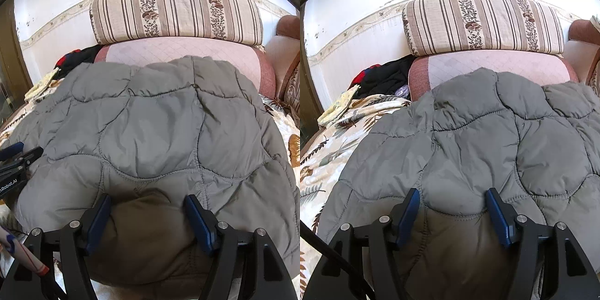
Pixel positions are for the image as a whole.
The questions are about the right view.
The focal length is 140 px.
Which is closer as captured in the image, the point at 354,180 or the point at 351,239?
the point at 351,239

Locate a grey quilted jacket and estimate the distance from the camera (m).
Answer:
(477, 143), 0.127 m

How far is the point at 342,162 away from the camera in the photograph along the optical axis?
273mm

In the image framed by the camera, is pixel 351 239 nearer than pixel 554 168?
Yes

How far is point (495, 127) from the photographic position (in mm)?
129

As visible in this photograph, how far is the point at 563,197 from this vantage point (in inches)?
3.09

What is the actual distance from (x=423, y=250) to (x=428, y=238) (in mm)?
11

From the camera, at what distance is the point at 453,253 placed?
78 millimetres

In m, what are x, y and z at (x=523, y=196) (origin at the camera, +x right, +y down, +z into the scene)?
(0.054, 0.034, 0.091)

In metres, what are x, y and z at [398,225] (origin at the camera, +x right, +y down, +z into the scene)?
(-0.029, 0.042, 0.068)

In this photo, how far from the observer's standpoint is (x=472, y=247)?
0.257 feet

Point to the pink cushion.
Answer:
[491,64]

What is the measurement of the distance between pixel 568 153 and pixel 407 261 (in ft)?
0.538

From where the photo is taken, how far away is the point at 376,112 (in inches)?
18.80

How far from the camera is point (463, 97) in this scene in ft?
0.530

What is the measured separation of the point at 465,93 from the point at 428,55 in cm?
48.5

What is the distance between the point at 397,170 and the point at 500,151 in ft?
0.330

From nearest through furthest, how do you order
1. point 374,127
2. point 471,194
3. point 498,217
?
1. point 498,217
2. point 471,194
3. point 374,127

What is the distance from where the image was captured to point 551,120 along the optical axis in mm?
127
